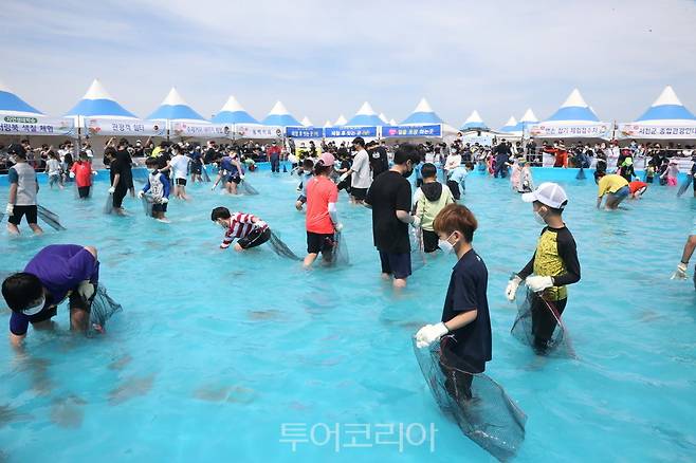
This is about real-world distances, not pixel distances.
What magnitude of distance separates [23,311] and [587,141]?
34701 mm

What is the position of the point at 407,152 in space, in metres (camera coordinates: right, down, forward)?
(0.67, -0.88, 5.66)

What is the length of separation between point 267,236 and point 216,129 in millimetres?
26128

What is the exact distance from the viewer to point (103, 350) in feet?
15.0

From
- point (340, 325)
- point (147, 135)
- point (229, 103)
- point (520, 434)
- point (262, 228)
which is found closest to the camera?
point (520, 434)

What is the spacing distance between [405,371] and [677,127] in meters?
30.1

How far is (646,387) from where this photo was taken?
398 centimetres

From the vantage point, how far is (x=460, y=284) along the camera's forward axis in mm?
2939

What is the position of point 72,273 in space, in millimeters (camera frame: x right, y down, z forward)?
(-2245, 340, 4113)

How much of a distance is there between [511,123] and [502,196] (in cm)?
3982

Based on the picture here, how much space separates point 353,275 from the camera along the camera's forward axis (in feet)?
23.1

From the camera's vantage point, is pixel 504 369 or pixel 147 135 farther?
pixel 147 135

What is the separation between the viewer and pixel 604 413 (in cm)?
362

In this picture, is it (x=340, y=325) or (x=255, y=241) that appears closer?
(x=340, y=325)

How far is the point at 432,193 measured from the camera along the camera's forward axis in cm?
715

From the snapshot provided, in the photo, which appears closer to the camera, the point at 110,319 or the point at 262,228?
the point at 110,319

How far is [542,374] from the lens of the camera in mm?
4152

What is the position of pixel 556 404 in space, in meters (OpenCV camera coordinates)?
(1.54, 1.28, 3.73)

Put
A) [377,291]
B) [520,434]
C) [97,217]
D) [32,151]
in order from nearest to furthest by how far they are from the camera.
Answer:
[520,434]
[377,291]
[97,217]
[32,151]

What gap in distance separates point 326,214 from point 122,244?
4.46 meters

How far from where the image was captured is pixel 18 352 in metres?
4.45

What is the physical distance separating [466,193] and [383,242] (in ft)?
41.2

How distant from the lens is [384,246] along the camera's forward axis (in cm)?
580
